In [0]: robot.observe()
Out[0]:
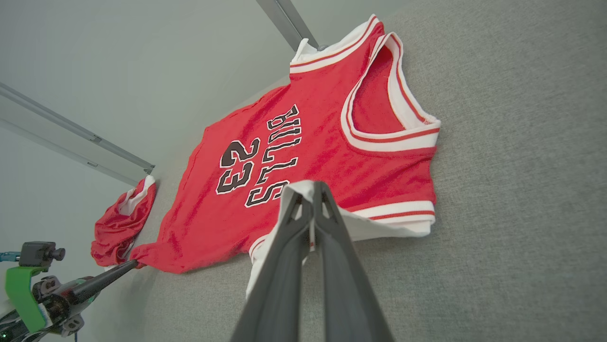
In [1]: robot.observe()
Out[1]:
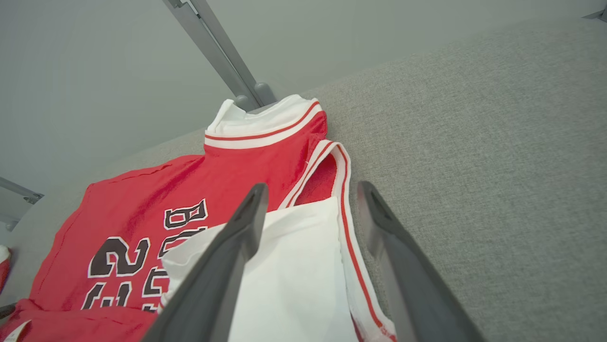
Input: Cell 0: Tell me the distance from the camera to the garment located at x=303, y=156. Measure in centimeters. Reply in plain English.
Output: Judging by eye, the garment located at x=303, y=156 is 26.2 cm from the camera.
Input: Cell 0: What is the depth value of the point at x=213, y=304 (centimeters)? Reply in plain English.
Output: From where the picture was taken, the point at x=213, y=304 is about 25.8 cm away.
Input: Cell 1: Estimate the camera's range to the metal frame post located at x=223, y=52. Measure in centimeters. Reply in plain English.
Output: The range from the camera to the metal frame post located at x=223, y=52 is 53.3 cm.
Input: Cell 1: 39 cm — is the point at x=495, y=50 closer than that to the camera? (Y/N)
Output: Y
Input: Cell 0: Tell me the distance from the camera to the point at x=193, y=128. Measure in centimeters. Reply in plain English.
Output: The camera sees the point at x=193, y=128 at a depth of 93.5 cm.
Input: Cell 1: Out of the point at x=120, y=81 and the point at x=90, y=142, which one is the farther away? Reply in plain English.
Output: Looking at the point at x=120, y=81 and the point at x=90, y=142, the one further back is the point at x=90, y=142.
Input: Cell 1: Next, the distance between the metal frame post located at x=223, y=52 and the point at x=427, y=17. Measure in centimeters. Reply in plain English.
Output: In the real scene, the metal frame post located at x=223, y=52 and the point at x=427, y=17 are separated by 46.3 cm, point to point.
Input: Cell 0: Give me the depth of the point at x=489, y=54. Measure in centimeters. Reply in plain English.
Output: From the lens, the point at x=489, y=54 is about 19.9 cm away.
